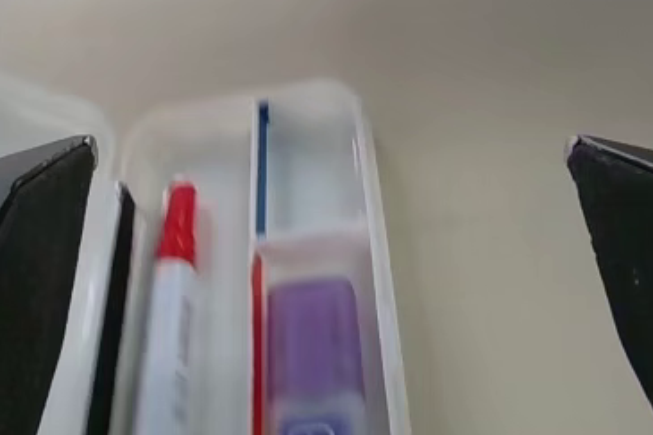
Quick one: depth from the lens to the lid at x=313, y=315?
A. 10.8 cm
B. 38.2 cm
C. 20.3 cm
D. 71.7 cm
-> C
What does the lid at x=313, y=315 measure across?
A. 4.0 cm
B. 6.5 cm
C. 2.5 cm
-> C
